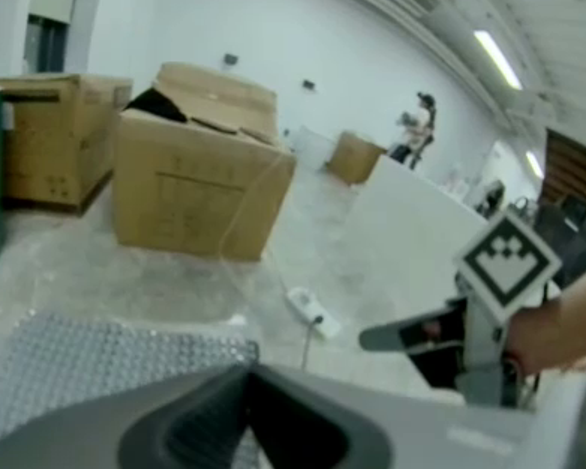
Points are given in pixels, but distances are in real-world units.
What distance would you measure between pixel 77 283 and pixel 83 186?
0.439 m

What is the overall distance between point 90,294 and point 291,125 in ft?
10.861

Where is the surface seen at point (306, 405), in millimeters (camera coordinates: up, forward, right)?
(-58, 66, 7)

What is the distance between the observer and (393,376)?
707 mm

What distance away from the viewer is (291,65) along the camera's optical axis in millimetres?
2751

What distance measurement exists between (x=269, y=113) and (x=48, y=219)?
1037mm

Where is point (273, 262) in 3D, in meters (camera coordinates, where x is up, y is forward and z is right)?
(-0.123, 0.964, -0.082)

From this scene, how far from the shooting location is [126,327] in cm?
44.7

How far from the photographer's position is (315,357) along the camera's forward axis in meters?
0.648

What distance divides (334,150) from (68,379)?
12.652ft

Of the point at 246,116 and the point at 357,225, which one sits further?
the point at 357,225

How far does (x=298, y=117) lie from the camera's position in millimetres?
3172

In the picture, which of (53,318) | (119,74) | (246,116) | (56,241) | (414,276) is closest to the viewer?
(53,318)

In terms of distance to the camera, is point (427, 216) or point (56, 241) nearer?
point (56, 241)

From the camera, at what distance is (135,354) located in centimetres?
40.5

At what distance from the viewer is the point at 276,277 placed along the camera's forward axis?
0.888 m

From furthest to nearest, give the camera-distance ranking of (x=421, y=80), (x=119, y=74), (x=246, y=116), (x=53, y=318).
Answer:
(x=421, y=80) > (x=119, y=74) > (x=246, y=116) > (x=53, y=318)

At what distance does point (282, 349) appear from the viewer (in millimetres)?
620

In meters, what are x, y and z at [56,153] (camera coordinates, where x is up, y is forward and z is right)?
(0.310, 0.498, -0.787)

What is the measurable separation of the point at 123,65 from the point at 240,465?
305.4 centimetres

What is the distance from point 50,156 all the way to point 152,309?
2.192 ft

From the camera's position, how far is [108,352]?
0.371 metres

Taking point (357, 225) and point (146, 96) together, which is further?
point (357, 225)
